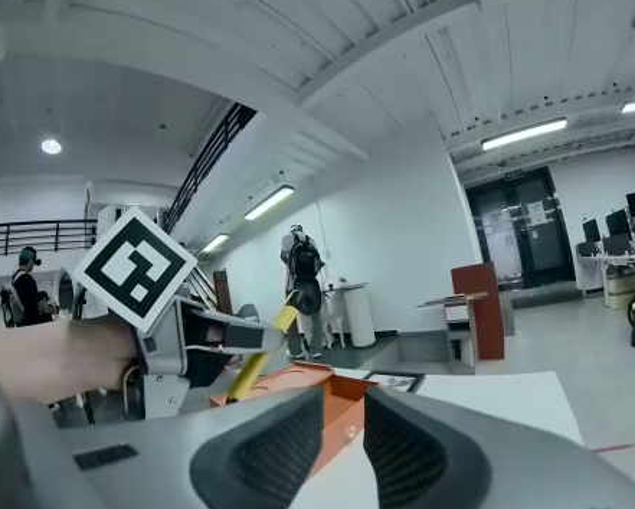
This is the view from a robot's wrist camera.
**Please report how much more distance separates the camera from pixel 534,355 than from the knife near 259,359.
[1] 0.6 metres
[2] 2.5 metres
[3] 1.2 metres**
3

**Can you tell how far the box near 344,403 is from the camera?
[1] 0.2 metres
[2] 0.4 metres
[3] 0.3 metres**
2

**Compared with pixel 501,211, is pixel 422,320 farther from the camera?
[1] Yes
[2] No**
2

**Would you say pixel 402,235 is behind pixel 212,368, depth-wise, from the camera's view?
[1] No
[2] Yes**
2

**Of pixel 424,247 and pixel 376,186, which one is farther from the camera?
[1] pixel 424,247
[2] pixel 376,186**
2

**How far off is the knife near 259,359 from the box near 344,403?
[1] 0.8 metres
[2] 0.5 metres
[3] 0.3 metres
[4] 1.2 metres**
3

